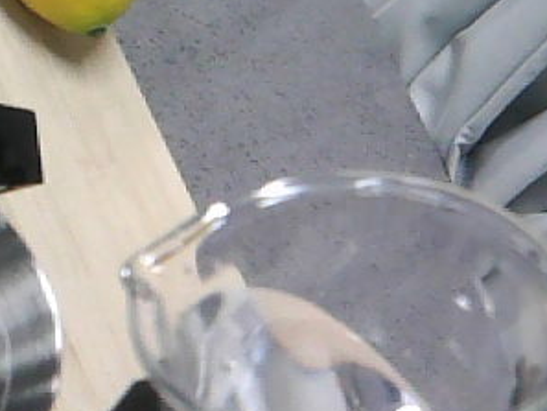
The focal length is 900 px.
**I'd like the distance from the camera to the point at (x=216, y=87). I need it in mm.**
514 millimeters.

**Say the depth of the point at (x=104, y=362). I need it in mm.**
344 millimeters.

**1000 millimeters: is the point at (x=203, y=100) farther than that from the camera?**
Nope.

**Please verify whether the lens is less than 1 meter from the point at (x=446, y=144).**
Yep.

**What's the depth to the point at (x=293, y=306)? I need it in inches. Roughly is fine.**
5 inches.

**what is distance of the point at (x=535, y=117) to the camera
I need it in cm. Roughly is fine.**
66 centimeters.

